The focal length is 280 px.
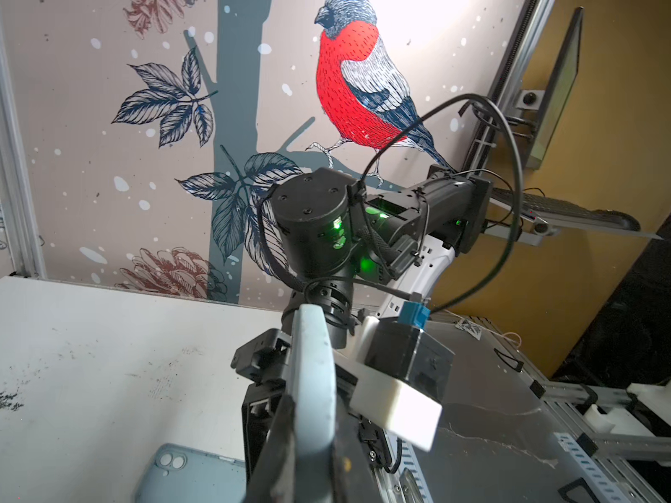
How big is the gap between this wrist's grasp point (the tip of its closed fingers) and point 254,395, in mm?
127

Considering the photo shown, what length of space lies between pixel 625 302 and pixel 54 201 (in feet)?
5.798

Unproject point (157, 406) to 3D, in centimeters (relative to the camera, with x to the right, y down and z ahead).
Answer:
(-29.0, 23.6, 43.9)

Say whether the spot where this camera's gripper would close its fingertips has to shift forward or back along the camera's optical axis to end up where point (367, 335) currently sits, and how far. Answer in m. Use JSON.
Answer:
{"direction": "forward", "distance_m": 0.055}

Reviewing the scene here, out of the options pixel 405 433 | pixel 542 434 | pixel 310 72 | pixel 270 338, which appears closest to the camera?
pixel 405 433

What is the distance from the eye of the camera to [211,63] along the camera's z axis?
52.0 cm

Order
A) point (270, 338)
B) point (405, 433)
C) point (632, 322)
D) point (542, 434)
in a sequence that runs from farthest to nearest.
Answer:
point (632, 322)
point (542, 434)
point (270, 338)
point (405, 433)

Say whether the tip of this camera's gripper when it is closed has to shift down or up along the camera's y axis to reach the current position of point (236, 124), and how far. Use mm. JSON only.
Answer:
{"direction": "up", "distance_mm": 298}

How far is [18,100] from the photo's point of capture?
49.5 centimetres

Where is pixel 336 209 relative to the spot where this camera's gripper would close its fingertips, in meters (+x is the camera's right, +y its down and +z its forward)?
(0.010, -0.077, 0.107)

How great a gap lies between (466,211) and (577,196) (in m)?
0.653

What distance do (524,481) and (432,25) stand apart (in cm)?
79.3

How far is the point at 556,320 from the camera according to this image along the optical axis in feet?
3.518

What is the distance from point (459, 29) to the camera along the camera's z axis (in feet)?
1.925

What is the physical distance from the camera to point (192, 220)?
64.7 cm

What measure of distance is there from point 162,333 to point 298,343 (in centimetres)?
61.1

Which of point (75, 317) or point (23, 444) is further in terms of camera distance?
point (75, 317)

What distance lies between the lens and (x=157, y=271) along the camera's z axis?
694mm

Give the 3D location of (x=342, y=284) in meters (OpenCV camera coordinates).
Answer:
(0.005, 0.027, 0.253)

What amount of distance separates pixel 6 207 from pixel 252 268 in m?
0.548

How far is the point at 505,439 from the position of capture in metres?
0.587

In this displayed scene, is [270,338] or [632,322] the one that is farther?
[632,322]

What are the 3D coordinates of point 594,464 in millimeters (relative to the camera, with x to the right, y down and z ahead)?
(485, 376, 594)

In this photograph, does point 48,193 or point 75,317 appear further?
point 48,193

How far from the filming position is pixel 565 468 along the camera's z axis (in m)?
0.568

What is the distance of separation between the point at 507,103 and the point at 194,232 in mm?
760

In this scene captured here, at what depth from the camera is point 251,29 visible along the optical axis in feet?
1.668
